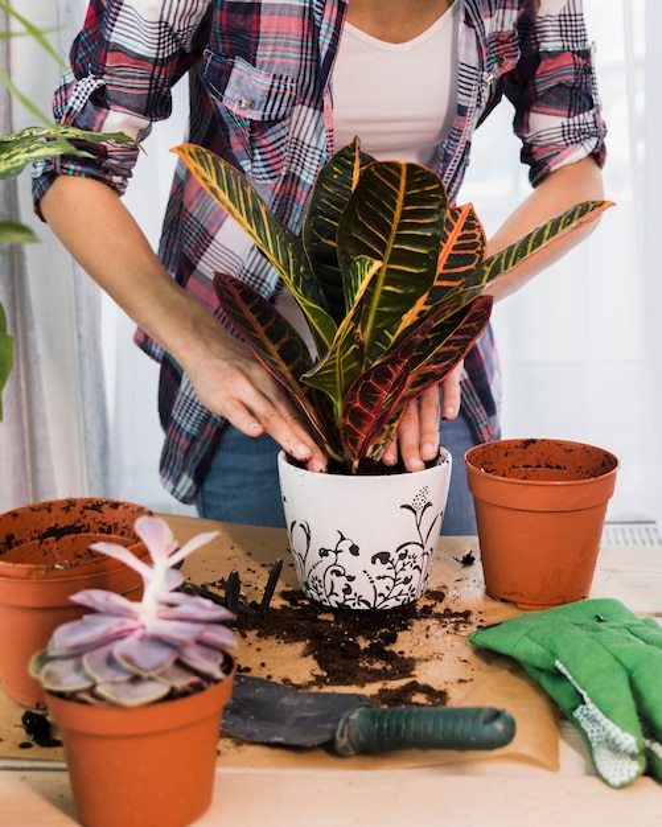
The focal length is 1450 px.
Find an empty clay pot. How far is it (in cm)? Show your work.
Location: (539, 517)
Opposite edges: (537, 608), (542, 439)
Apparent size = sqrt((542 - 537)^2 + (608 - 439)^2) = 169 px
Physical size ≈ 14.6 cm
Distance from the camera = focal length * physical size / apparent size = 1450 * 14.6 / 169 = 125.3 cm
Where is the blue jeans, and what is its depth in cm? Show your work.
Location: (259, 480)
Opposite edges: (204, 482), (465, 480)
Apparent size = sqrt((465 - 204)^2 + (482 - 480)^2) = 261 px
Physical size ≈ 30.0 cm
Distance from the camera = focal length * physical size / apparent size = 1450 * 30.0 / 261 = 166.7 cm
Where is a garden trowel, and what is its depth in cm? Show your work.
Location: (357, 720)
Opposite edges: (225, 710), (513, 733)
Apparent size = sqrt((513 - 225)^2 + (733 - 710)^2) = 289 px
Physical size ≈ 20.7 cm
Distance from the camera = focal length * physical size / apparent size = 1450 * 20.7 / 289 = 103.9 cm
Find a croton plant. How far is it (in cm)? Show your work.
Location: (367, 289)
Opposite edges: (229, 313), (605, 206)
Apparent size = sqrt((605 - 229)^2 + (313 - 206)^2) = 391 px
Physical size ≈ 31.9 cm
Distance from the camera = focal length * physical size / apparent size = 1450 * 31.9 / 391 = 118.3 cm
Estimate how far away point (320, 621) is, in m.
1.245
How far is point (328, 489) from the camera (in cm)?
121.2
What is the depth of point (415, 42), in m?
1.543
